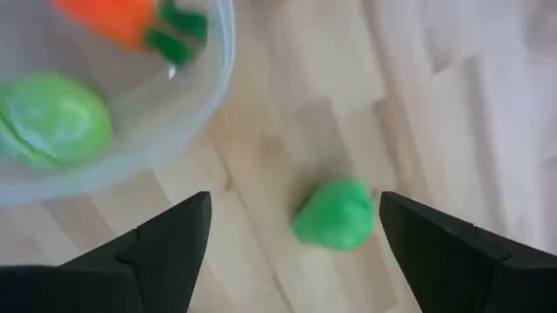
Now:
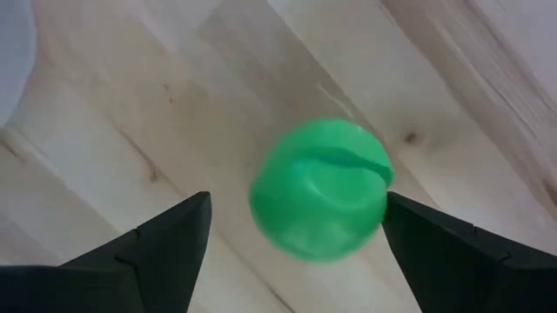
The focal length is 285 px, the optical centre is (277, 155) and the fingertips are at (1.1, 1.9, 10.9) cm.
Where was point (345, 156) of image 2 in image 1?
[365, 204]
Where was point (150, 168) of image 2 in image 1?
[228, 178]
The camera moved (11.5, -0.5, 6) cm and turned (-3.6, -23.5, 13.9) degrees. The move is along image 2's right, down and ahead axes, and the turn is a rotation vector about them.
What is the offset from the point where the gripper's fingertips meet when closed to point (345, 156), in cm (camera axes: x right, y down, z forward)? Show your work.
Same point in image 1: (365, 204)
Lens distortion: small
With the camera's turn undone = (365, 204) rotated by (3.6, 23.5, -13.9) degrees = (530, 151)
Parallax in x = 530 - 345 = 185 px
Pixels from centre = 530 - 277 = 253 px
Depth = (focal length · move right - pixels from centre · move ahead) / parallax = (285 · 11.5 - 253 · 6) / 185 = (3277.5 - 1518) / 185 = 1759.5 / 185 = 9.5 cm
Right of the camera = (x - centre x) · depth / focal length = (345 - 277) · 9.5 / 285 = 2.3 cm
Down from the camera = (y - centre y) · depth / focal length = (156 - 155) · 9.5 / 285 = 0.0 cm
From the fingertips = (right, down, depth) - fingertips = (2.3, 0.0, 9.5) - (1.1, 1.9, 10.9) = (1.2, -1.9, -1.4) cm
Is that point where the fingertips would close? no
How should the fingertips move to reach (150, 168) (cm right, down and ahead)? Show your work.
Same point in image 1: (228, 178)
Lens distortion: small
With the camera's turn undone = (228, 178) rotated by (3.6, 23.5, -13.9) degrees = (350, 157)
Parallax in x = 350 - 150 = 200 px
Pixels from centre = 350 - 277 = 73 px
Depth = (focal length · move right - pixels from centre · move ahead) / parallax = (285 · 11.5 - 73 · 6) / 200 = (3277.5 - 438) / 200 = 2839.5 / 200 = 14.2 cm
Right of the camera = (x - centre x) · depth / focal length = (150 - 277) · 14.2 / 285 = -6.3 cm
Down from the camera = (y - centre y) · depth / focal length = (168 - 155) · 14.2 / 285 = 0.6 cm
From the fingertips = (right, down, depth) - fingertips = (-6.3, 0.6, 14.2) - (1.1, 1.9, 10.9) = (-7.4, -1.3, 3.3) cm
Is that point where the fingertips would close? no
